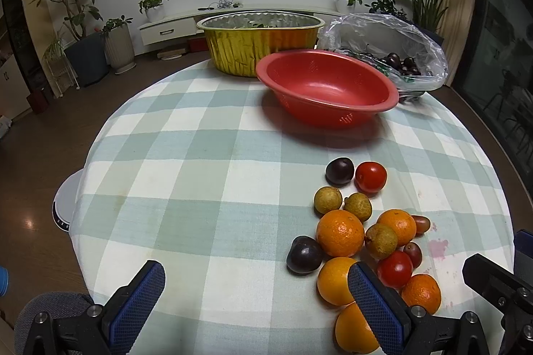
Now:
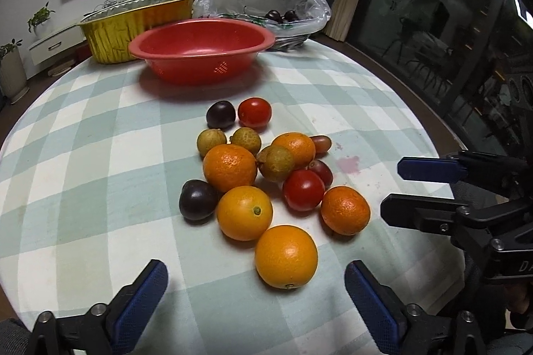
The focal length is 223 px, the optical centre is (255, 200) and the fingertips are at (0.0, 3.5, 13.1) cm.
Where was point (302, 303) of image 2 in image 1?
out of view
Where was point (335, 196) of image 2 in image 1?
[418, 285]
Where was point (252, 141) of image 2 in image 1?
[365, 211]
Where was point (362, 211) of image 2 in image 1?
[434, 304]
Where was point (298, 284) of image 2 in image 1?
[361, 353]
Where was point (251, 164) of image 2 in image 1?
[361, 239]
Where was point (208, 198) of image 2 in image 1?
[315, 258]
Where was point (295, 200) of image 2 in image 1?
[386, 279]
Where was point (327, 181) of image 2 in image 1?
[416, 263]
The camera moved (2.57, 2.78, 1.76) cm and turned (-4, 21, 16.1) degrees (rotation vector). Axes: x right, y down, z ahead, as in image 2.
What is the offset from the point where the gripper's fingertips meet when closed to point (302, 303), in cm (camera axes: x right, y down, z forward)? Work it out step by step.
In image 1: out of view, so can't triangulate
Depth ≈ 13.4 cm
Right of the camera ≈ 3.1 cm
Down from the camera ≈ 6.8 cm
Offset = (right, down, depth) - fingertips = (3.1, 6.8, 13.4) - (0.0, 3.5, 13.1) = (3.1, 3.3, 0.3) cm
Would the fingertips close on that exact spot? no
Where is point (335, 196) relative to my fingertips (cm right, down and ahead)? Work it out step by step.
In image 1: (418, 285)
Lens distortion: too large to triangulate
Depth ≈ 15.2 cm
Right of the camera ≈ 5.7 cm
Down from the camera ≈ -0.3 cm
Offset = (right, down, depth) - fingertips = (5.7, -0.3, 15.2) - (0.0, 3.5, 13.1) = (5.7, -3.8, 2.1) cm
Would the fingertips close on that exact spot? no
